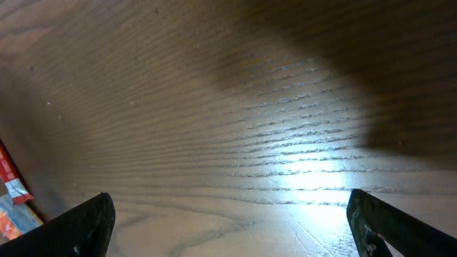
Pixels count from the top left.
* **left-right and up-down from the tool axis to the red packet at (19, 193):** Left by 0.287 m / down by 0.144 m.
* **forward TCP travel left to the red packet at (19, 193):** 0.177 m.
